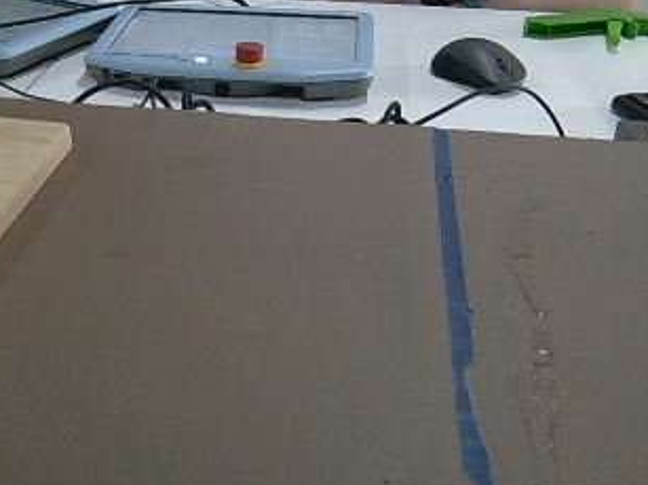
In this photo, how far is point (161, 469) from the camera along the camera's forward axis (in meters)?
0.361

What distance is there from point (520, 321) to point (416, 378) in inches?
2.80

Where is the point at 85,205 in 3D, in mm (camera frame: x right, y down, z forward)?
(-133, -21, 536)

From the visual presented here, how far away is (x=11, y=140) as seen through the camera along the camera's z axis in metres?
0.564

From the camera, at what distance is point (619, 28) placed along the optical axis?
1213 millimetres

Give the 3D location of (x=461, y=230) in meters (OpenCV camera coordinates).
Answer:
(0.074, -0.007, 0.543)

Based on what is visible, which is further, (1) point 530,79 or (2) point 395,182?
(1) point 530,79

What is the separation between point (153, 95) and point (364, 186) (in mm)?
438

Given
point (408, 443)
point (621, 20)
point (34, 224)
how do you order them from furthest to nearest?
point (621, 20), point (34, 224), point (408, 443)

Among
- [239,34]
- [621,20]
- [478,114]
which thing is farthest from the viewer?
[621,20]

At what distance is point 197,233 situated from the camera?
519mm

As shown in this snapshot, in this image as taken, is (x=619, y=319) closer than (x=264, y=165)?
Yes

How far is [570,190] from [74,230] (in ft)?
0.954

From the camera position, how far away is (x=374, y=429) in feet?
1.284

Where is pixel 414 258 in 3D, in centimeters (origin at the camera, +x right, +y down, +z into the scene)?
(4.6, 0.8, 51.4)

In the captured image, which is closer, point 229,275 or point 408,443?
point 408,443

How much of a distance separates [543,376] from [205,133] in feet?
0.968

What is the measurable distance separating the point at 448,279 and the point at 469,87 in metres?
0.583

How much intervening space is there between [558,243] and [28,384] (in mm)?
291

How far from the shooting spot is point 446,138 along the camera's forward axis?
65.2 centimetres

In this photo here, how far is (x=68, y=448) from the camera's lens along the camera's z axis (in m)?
0.366

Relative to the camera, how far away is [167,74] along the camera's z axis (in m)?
0.967

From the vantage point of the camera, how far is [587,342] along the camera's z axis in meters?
0.458
